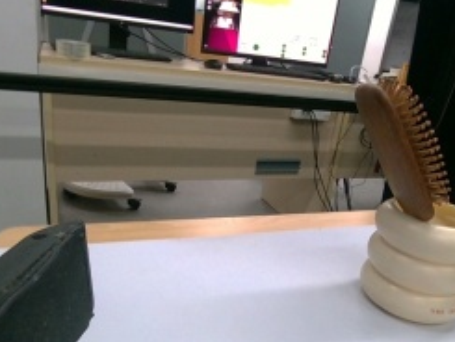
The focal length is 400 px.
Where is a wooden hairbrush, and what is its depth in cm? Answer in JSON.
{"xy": [392, 112], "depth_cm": 31.2}
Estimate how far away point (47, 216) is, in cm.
142.8
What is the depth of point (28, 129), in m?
1.293
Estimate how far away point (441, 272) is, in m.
0.356
